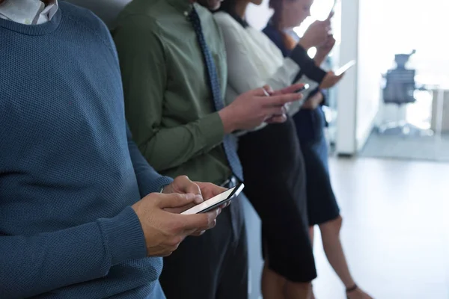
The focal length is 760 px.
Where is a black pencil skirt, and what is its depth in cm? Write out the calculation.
Location: (279, 199)
Endpoints: (266, 127), (295, 281)
Span in the image = √((295 − 266)² + (281 − 127)²) = 157 px
Physical span ≈ 49.9 cm
Depth = focal length × physical span / span in the image = 760 × 49.9 / 157 = 241.6 cm
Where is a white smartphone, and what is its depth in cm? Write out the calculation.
Location: (215, 201)
Endpoints: (182, 214), (244, 187)
Span in the image = √((244 − 182)² + (214 − 187)²) = 68 px
Physical span ≈ 13.3 cm
Depth = focal length × physical span / span in the image = 760 × 13.3 / 68 = 148.6 cm
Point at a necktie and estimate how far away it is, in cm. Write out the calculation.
Location: (217, 96)
Endpoints: (193, 7), (239, 179)
Span in the image = √((239 − 193)² + (179 − 7)²) = 178 px
Physical span ≈ 47.7 cm
Depth = focal length × physical span / span in the image = 760 × 47.7 / 178 = 203.7 cm
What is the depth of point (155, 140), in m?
1.901
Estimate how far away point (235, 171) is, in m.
2.076
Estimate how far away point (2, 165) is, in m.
1.435
